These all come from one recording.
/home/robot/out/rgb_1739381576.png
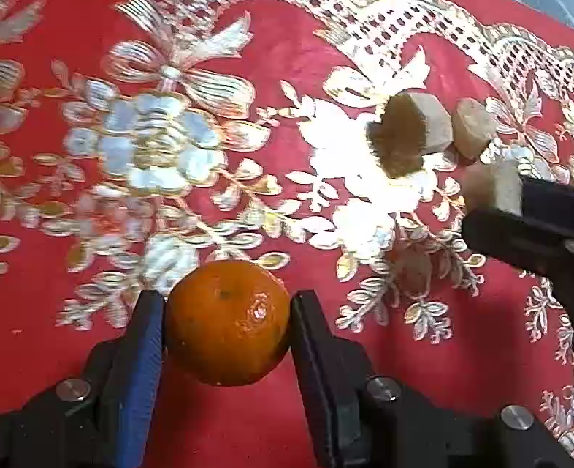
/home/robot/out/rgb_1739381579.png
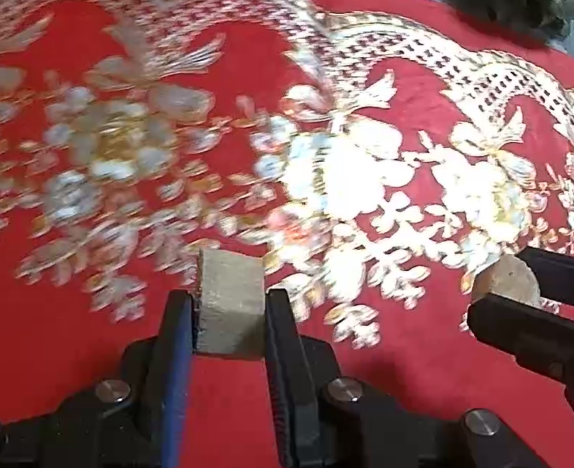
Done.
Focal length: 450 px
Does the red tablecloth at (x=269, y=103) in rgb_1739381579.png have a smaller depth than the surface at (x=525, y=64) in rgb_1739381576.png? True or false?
true
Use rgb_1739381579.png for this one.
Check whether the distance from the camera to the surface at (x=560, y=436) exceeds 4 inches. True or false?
true
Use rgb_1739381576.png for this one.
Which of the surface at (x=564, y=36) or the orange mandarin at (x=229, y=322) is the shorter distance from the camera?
the orange mandarin at (x=229, y=322)
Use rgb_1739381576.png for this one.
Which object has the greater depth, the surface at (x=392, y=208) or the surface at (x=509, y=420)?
the surface at (x=392, y=208)
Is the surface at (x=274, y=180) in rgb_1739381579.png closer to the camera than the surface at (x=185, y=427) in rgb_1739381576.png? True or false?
false
